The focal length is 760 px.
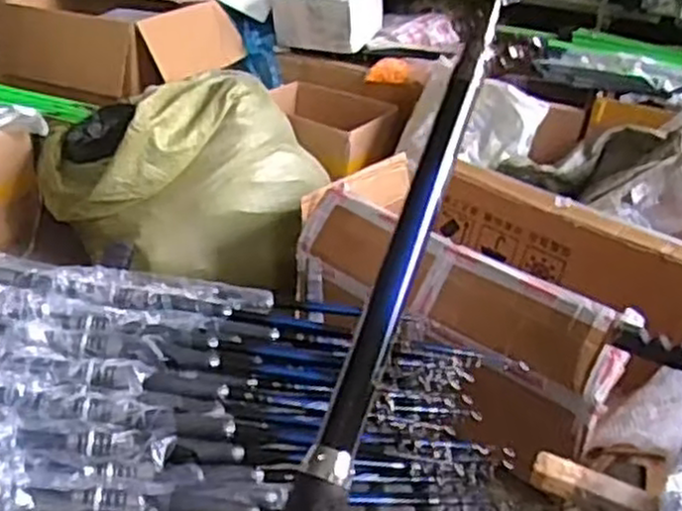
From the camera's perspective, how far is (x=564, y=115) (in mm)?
2036

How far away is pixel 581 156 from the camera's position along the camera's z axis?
195.7cm

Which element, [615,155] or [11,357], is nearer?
[11,357]

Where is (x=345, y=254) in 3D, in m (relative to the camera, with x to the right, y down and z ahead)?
(0.009, -0.003, 1.618)

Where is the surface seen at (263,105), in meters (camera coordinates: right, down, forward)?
(-0.207, -0.399, 1.998)

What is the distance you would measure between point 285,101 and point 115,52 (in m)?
0.582

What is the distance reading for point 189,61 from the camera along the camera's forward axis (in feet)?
7.560

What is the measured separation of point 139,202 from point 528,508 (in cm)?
112.9

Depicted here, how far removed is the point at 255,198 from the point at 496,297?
73.2cm

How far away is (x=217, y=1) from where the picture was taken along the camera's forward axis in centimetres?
258.4

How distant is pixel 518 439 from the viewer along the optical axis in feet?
4.755

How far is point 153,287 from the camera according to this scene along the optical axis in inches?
39.29

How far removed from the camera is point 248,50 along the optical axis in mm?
2538

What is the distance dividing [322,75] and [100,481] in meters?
1.966

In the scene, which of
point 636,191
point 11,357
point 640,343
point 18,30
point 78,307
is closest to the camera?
point 11,357

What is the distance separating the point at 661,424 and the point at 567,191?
750 millimetres

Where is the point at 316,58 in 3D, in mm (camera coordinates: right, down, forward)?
(-83, -669, 2562)

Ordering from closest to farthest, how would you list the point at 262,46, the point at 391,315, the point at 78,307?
the point at 391,315 < the point at 78,307 < the point at 262,46

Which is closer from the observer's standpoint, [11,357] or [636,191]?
[11,357]

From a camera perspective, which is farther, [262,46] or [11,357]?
[262,46]

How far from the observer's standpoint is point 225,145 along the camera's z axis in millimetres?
1885

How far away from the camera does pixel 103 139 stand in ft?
6.105

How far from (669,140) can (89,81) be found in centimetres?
159.4
